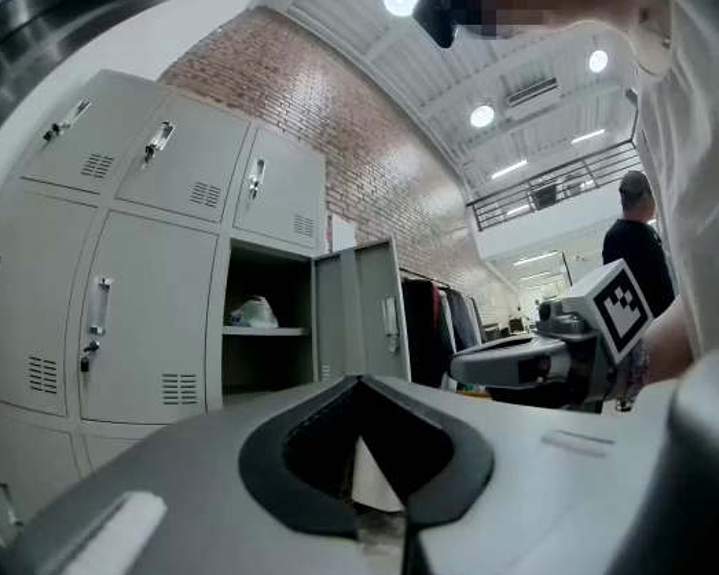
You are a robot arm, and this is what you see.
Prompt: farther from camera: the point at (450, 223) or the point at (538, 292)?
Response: The point at (538, 292) sits farther back.

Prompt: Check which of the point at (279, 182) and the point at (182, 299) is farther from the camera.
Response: Looks like the point at (279, 182).

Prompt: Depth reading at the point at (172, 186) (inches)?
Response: It's roughly 14.0 inches from the lens.

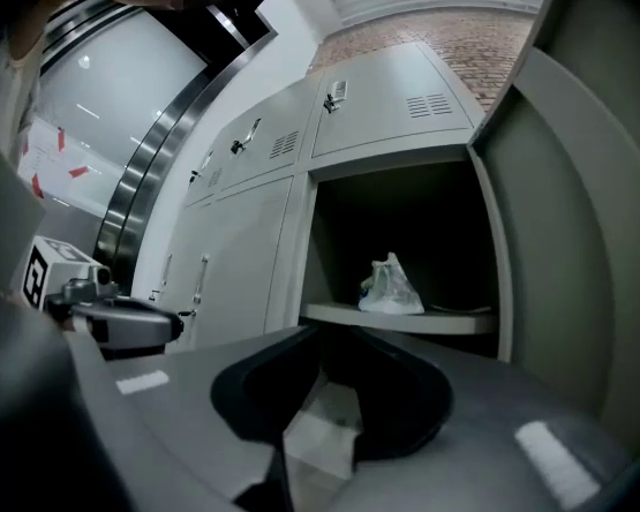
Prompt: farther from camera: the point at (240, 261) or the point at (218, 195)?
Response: The point at (218, 195) sits farther back.

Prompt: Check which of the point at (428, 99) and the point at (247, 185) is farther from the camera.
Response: Looks like the point at (247, 185).

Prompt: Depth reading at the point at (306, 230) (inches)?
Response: It's roughly 10.3 inches from the lens.

